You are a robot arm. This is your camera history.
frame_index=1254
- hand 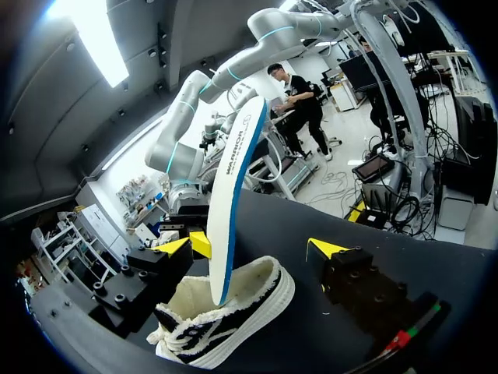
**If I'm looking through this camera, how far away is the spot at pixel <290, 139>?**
Roughly 222.5 centimetres

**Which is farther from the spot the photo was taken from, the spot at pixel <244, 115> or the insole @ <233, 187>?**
The spot at pixel <244, 115>

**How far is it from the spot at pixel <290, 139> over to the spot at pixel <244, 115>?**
Roughly 218.9 centimetres

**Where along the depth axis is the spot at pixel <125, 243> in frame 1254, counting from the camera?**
Roughly 320.8 centimetres

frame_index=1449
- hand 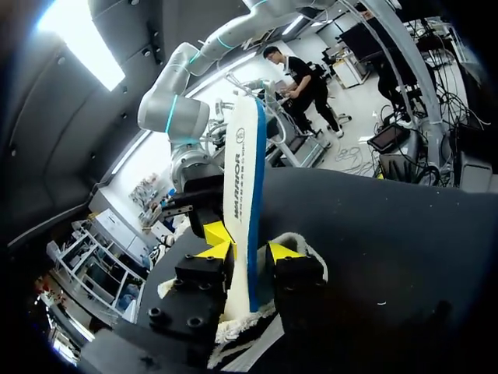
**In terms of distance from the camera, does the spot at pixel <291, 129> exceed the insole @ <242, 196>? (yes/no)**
Yes

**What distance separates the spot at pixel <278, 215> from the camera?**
Roughly 27.8 centimetres

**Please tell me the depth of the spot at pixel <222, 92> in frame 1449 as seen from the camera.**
Roughly 410.7 centimetres

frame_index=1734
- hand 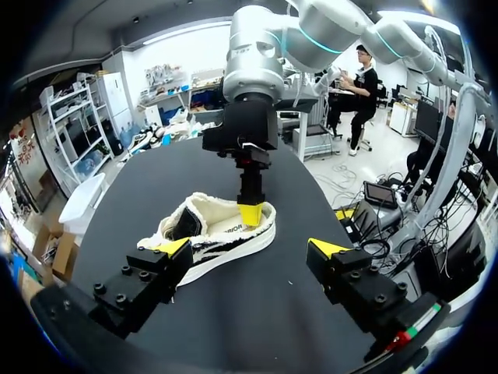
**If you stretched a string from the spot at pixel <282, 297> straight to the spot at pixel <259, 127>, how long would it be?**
Roughly 24.1 centimetres

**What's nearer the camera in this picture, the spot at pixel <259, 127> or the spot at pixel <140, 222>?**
The spot at pixel <259, 127>

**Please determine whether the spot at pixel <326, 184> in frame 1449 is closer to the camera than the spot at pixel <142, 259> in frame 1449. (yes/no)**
Yes

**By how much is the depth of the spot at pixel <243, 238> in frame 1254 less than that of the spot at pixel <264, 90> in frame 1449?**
117.9 centimetres

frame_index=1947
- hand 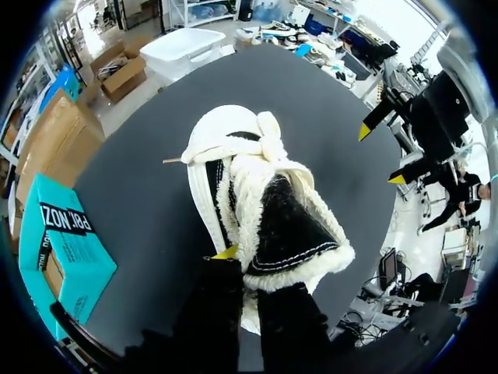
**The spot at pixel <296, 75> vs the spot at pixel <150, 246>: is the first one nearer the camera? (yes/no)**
No

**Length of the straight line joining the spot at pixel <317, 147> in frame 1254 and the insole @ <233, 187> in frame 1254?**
Roughly 257.3 centimetres

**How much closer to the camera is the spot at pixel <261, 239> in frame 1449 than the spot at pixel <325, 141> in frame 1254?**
172.1 centimetres

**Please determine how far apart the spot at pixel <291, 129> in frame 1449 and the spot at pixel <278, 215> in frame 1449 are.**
Roughly 175.3 centimetres

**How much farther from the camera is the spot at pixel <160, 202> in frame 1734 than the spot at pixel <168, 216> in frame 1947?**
11.8 centimetres

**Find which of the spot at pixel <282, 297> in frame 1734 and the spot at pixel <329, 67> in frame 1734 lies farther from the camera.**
The spot at pixel <329, 67> in frame 1734

